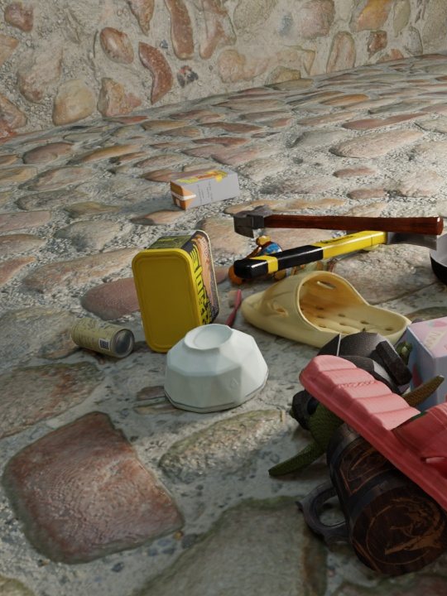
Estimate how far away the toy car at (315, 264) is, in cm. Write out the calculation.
Edges: (288, 271), (335, 265)
Physical span ≈ 6.8 cm
Apparent span = √((335 - 288)² + (271 - 265)²) = 47 px
Focal length ≈ 760 px
Depth = focal length × physical span / apparent span = 760 × 6.8 / 47 = 110.0 cm
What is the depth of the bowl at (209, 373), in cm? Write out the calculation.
Edges: (164, 368), (268, 367)
Physical span ≈ 11.4 cm
Apparent span = √((268 - 164)² + (368 - 367)²) = 104 px
Depth = focal length × physical span / apparent span = 760 × 11.4 / 104 = 83.3 cm
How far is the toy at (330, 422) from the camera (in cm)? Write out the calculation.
Edges: (269, 473), (443, 377)
Physical span ≈ 18.7 cm
Apparent span = √((443 - 269)² + (473 - 377)²) = 199 px
Depth = focal length × physical span / apparent span = 760 × 18.7 / 199 = 71.4 cm
